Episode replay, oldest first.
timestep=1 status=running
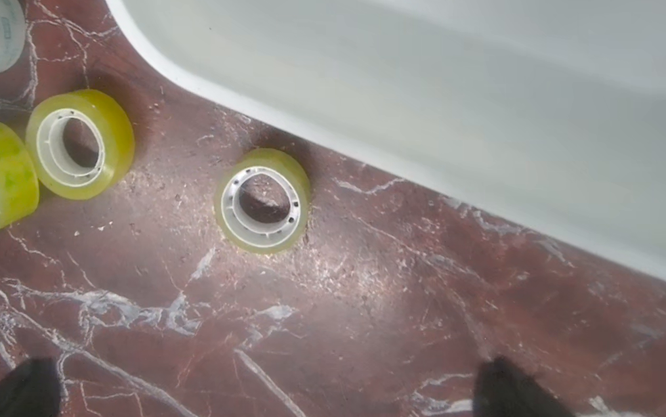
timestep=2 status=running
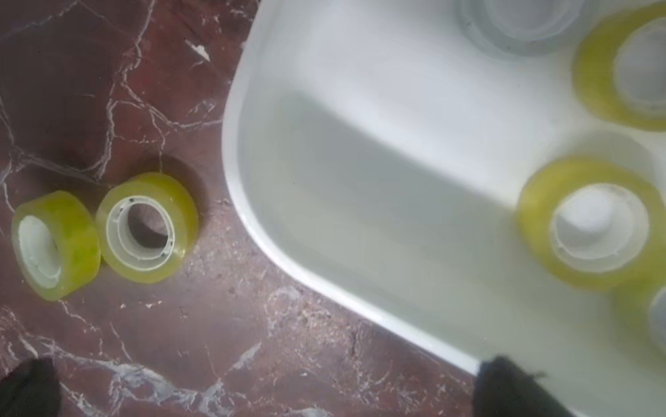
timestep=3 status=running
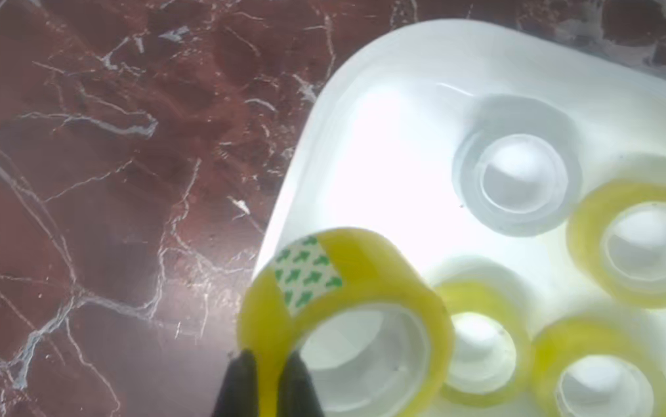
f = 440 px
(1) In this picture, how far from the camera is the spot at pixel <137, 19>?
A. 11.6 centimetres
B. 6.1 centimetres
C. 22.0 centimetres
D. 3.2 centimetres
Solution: C
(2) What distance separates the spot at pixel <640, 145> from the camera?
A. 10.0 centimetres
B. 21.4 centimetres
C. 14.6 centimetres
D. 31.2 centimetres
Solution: B
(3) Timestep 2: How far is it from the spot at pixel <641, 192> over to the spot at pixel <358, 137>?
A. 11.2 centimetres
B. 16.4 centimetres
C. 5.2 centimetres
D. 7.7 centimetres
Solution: A
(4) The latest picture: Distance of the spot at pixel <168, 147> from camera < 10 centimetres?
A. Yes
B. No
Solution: B
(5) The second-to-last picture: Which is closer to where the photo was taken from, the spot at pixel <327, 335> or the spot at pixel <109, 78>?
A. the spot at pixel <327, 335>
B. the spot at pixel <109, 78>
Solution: B
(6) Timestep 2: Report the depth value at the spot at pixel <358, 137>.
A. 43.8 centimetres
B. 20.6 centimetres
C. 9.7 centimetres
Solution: B
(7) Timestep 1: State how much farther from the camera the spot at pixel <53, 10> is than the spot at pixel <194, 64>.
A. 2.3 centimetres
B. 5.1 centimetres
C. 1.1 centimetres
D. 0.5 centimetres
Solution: B
